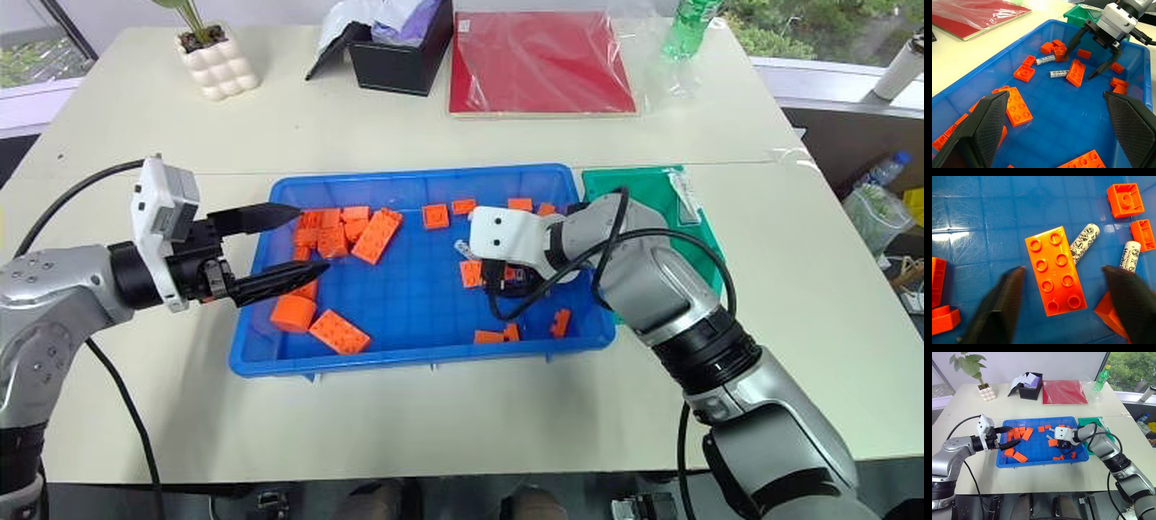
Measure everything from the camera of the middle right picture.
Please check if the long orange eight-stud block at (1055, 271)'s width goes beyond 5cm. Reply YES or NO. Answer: NO
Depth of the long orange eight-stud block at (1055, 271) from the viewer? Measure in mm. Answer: 102
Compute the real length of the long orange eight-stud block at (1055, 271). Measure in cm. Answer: 6
